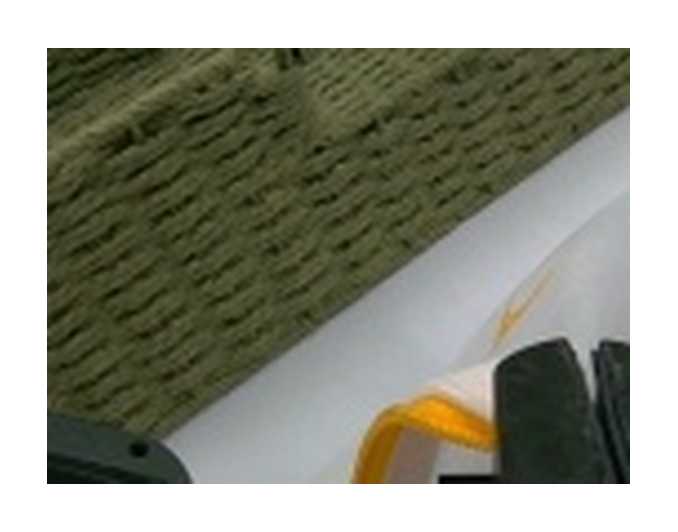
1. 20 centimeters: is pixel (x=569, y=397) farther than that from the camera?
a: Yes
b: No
b
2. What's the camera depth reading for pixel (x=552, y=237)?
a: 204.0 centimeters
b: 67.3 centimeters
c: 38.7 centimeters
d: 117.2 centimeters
c
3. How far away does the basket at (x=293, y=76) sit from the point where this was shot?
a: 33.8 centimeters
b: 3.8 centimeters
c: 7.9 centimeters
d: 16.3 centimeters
a
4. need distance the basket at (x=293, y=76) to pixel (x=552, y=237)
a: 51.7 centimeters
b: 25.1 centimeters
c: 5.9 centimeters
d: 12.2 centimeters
d
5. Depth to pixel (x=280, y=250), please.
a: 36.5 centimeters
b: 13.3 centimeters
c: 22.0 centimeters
a
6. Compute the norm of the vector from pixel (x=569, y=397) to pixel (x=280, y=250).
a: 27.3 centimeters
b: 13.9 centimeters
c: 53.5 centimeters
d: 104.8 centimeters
a
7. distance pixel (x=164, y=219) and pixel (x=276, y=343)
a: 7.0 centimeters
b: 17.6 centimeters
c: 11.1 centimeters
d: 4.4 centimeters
a
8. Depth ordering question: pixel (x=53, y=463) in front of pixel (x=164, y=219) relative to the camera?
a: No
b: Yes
b
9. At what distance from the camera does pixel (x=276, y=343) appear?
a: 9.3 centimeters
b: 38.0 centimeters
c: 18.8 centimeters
b
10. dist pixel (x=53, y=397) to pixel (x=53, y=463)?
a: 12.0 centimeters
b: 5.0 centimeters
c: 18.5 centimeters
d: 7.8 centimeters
c
